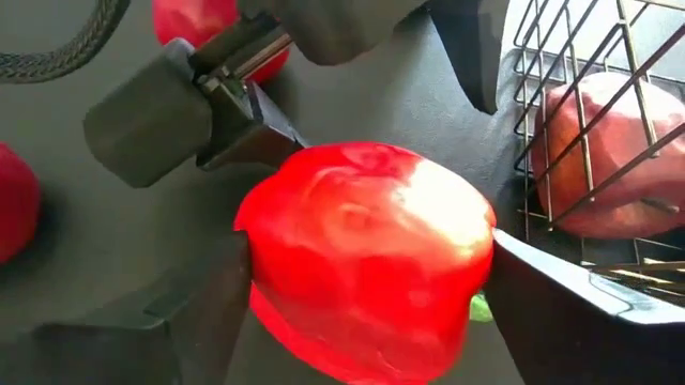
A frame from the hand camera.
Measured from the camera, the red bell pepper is 8 cm away.
